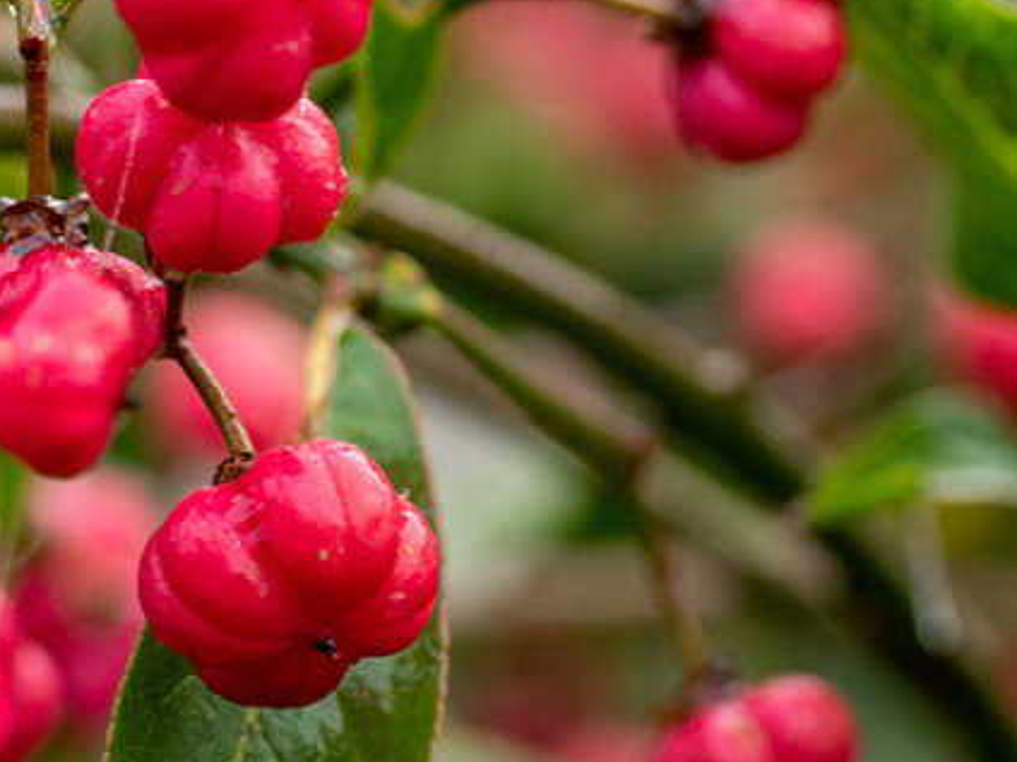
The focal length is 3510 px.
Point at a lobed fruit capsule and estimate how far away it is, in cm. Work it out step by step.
Location: (289, 575)
Edge pixels: (147, 623), (429, 525)
Size in the image = sqrt((429 - 147)**2 + (623 - 525)**2) = 299 px
Real size ~ 1.3 cm
Distance from the camera = focal length * real size / size in the image = 3510 * 1.3 / 299 = 15.3 cm
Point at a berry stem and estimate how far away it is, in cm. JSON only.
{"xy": [205, 383], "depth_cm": 15.5}
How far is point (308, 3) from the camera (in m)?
0.151
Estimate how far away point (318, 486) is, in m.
0.155
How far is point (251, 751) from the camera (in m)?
0.163
